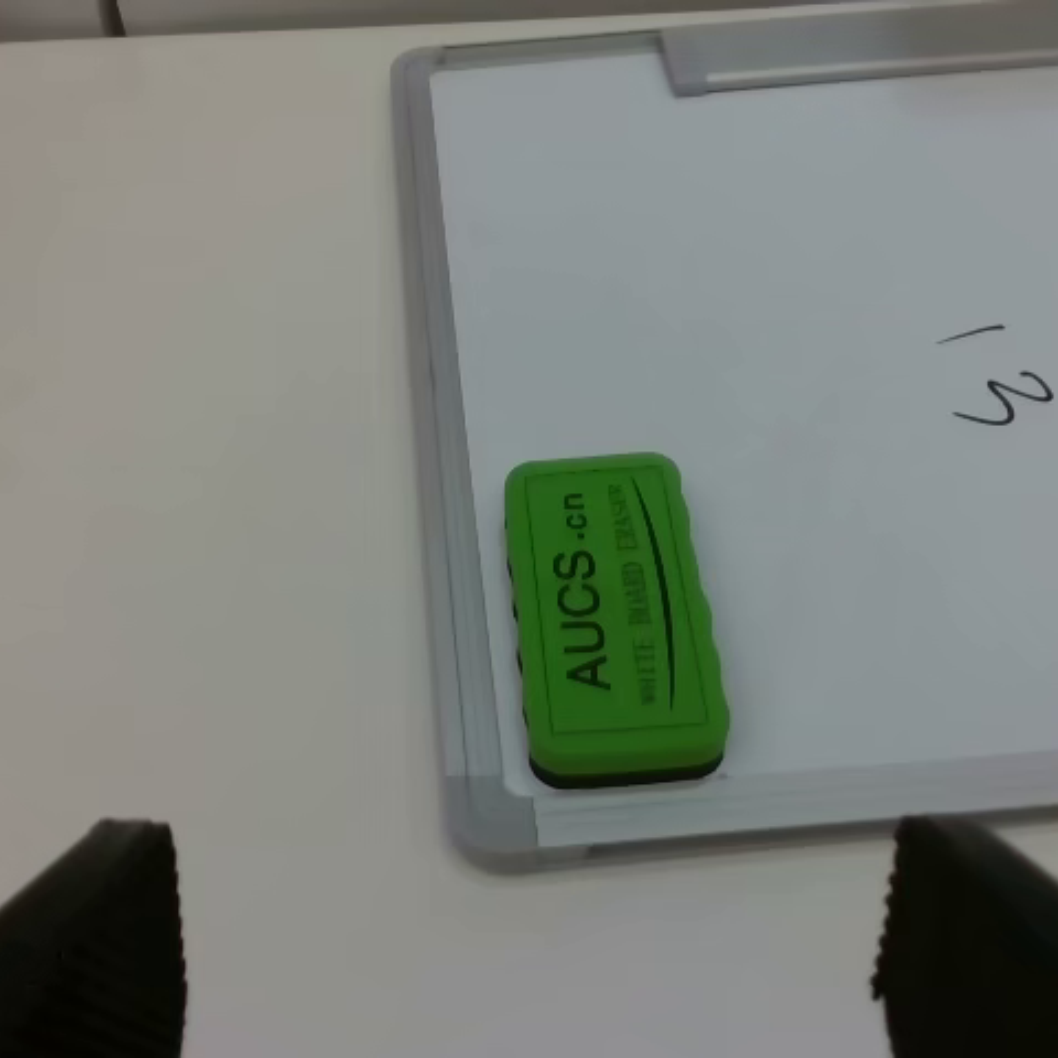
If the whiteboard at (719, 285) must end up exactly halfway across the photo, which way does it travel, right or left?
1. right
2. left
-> 2
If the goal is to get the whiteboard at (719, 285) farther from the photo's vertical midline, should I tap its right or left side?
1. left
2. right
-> 1
